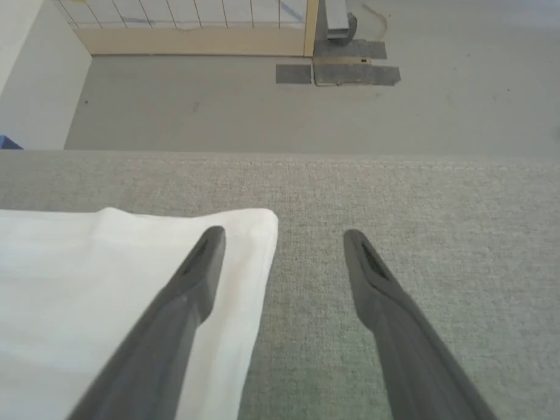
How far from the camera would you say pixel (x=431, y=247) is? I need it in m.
0.134 m.
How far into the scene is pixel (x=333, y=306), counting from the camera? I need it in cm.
12.2 cm.
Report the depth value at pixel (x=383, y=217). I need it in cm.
14.2 cm.
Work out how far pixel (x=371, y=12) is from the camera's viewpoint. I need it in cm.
66.1 cm.
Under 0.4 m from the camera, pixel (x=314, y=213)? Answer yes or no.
Yes.
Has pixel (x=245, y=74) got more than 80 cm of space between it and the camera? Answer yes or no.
No.
